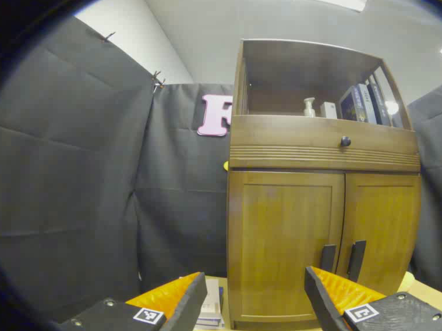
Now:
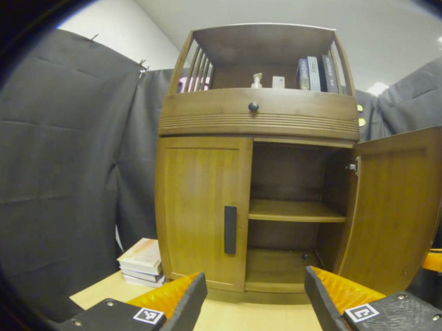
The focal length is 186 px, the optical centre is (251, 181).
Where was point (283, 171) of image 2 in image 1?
hidden
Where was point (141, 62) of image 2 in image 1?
[156, 74]
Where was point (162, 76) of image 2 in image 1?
[181, 91]
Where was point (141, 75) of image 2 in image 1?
[157, 89]
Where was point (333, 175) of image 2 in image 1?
hidden
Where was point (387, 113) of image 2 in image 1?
hidden
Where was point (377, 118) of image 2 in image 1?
hidden
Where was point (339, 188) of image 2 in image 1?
hidden
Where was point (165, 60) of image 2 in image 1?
[173, 77]
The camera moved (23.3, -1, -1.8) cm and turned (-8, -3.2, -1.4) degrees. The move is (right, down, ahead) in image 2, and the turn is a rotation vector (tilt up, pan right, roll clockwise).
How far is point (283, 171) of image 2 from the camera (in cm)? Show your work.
Same point in image 1: hidden, so can't triangulate
Depth ≈ 82.9 cm
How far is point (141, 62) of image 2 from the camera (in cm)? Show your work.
Same point in image 1: (156, 74)
Lens distortion: too large to triangulate
Depth ≈ 99.4 cm
